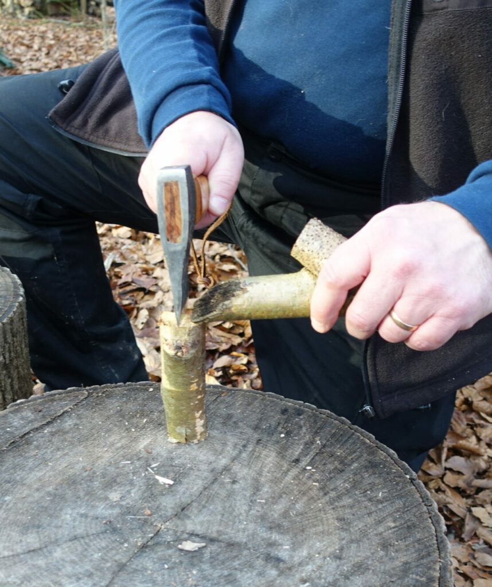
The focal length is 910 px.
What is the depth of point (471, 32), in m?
0.91
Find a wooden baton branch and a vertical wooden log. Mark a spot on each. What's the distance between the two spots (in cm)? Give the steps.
Wooden baton branch: at (273, 286), depth ~ 85.5 cm
Vertical wooden log: at (183, 377), depth ~ 89.0 cm
Offset in the image plane ~ 12.5 cm
Depth offset = 89.0 - 85.5 = 3.5 cm
Distance = sqrt(offset in the image plane**2 + depth offset**2) = sqrt(12.5**2 + 3.5**2) = 13.0 cm
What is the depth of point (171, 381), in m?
0.89
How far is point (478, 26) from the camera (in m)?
0.90
